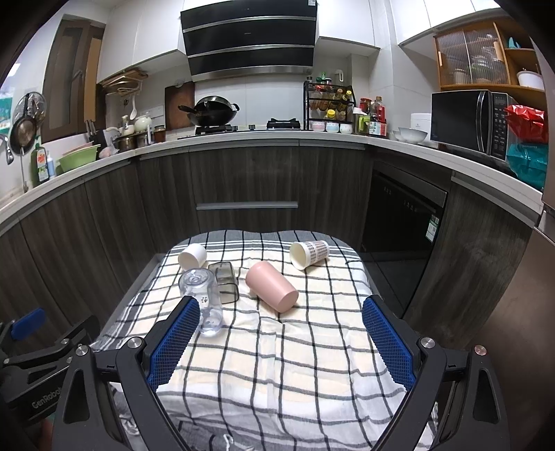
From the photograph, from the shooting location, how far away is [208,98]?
1026 mm

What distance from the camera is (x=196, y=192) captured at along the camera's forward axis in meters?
1.133

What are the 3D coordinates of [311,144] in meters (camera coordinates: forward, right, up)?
(1.012, 0.156, 0.481)

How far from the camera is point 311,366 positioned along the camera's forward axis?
0.313 metres

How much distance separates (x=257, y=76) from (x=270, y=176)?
2.960 ft

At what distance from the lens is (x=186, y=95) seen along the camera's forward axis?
1283mm

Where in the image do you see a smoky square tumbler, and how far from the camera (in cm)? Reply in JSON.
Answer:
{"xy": [224, 282], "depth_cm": 43.3}

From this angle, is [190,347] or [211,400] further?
[190,347]

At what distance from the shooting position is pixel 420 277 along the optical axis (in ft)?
2.086

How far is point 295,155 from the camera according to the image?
1044mm

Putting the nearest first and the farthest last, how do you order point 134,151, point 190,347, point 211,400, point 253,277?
point 211,400
point 190,347
point 253,277
point 134,151

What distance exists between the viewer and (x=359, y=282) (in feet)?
1.669

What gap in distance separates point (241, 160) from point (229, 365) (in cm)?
97.7

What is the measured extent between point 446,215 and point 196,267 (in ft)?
2.383

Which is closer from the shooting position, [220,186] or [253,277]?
[253,277]

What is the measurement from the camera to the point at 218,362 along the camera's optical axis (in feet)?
1.031

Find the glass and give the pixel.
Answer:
(205, 300)

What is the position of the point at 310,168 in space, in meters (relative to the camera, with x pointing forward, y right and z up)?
(1.075, 0.153, 0.368)

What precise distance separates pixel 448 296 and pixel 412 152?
493mm
